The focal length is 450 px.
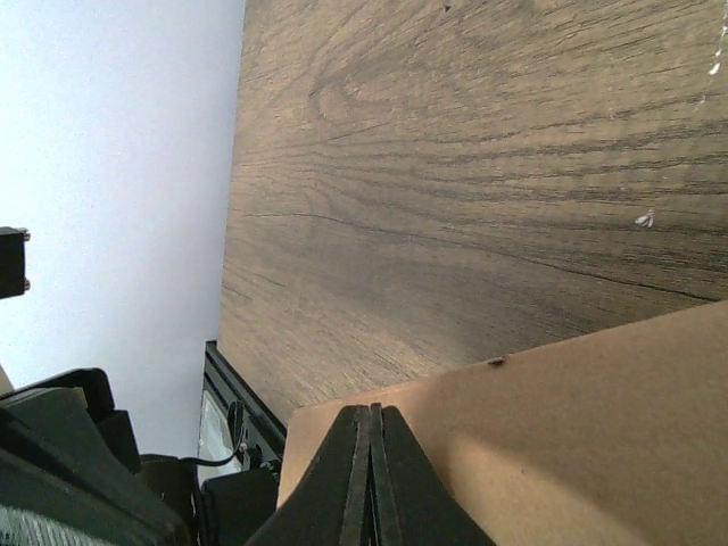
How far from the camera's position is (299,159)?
1.232ft

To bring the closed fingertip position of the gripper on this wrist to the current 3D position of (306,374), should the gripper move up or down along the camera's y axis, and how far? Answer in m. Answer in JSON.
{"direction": "down", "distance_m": 0.047}

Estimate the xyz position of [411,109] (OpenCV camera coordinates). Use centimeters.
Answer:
(2.8, -9.3, 25.3)

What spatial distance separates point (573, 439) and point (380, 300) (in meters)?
0.196

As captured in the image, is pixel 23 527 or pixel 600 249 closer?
pixel 23 527

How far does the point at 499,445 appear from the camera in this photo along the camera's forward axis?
88 millimetres

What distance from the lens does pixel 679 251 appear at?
138 millimetres

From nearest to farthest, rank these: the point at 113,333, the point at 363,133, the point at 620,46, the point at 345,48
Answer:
the point at 620,46
the point at 363,133
the point at 345,48
the point at 113,333

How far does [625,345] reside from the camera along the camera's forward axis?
83 mm

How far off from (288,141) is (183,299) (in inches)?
11.68

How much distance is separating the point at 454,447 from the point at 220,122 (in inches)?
22.55

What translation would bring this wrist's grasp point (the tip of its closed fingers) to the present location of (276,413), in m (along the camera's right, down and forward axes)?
(-0.078, 0.093, 0.307)

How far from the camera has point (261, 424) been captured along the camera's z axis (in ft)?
1.395

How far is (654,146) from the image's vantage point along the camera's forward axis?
0.477ft

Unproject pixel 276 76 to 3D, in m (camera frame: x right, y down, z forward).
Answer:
(-0.082, -0.189, 0.425)

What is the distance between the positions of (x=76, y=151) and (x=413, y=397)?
541mm

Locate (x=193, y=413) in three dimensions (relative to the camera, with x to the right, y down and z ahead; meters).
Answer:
(-0.235, 0.197, 0.619)

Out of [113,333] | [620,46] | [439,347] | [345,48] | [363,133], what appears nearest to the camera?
[620,46]

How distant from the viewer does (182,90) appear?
0.546 metres

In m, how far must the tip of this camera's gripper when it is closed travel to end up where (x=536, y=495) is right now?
0.034

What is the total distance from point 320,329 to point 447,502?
283mm

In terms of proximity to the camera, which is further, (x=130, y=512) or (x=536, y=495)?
(x=130, y=512)

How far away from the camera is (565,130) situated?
17.2cm

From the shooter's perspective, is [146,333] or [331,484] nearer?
[331,484]

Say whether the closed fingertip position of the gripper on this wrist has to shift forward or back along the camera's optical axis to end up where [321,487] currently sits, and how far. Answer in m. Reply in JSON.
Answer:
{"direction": "back", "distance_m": 0.033}

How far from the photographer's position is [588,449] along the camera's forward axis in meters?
0.077

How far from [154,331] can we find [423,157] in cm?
46.9
